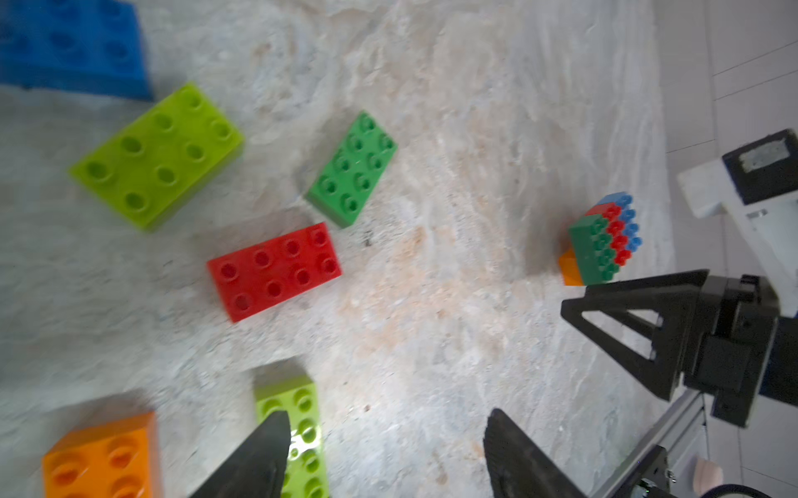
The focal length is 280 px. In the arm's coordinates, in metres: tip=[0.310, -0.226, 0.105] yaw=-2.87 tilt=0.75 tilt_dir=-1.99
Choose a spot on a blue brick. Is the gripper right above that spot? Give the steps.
Blue brick: at (73, 43)
Going straight down, the gripper lands at: (314, 359)
Offset right in the picture ≈ -0.103 m
Offset up in the picture ≈ 0.132 m
Picture right, in the arm's axes = (cos(yaw), sin(yaw)) = (cos(-2.87), sin(-2.87)) = (-0.963, -0.268)
Picture up, in the arm's axes = (-sin(yaw), cos(yaw)) = (0.268, -0.963)
Move = offset right · picture right + offset up · picture up = -0.103 · (-0.963, -0.268) + 0.132 · (0.268, -0.963) = (0.135, -0.100) m
Goal = tip + move = (0.310, -0.226) + (0.135, -0.100) = (0.445, -0.326) m
Distance to move = √(0.135² + (-0.100)²) = 0.168 m
Lined up (within 0.02 m)? 0.168 ≥ 0.02, so no
